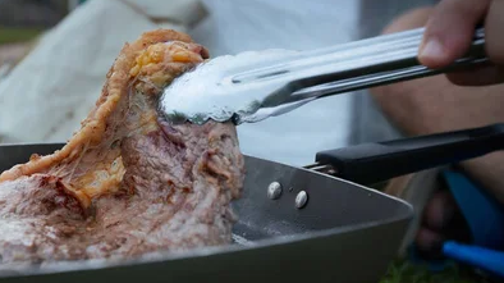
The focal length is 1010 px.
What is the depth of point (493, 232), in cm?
59.8
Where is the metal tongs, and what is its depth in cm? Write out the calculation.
Location: (299, 77)
Edges: (161, 103), (484, 44)
Span in pixels = sqrt((484 - 161)^2 + (103 - 44)^2) = 328 px
True span ≈ 14.0 cm
Distance = focal length * true span / span in pixels = 1010 * 14.0 / 328 = 43.1 cm
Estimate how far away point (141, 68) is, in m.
0.454
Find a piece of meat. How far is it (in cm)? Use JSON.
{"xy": [95, 183], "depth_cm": 45.9}
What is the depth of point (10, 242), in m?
0.404
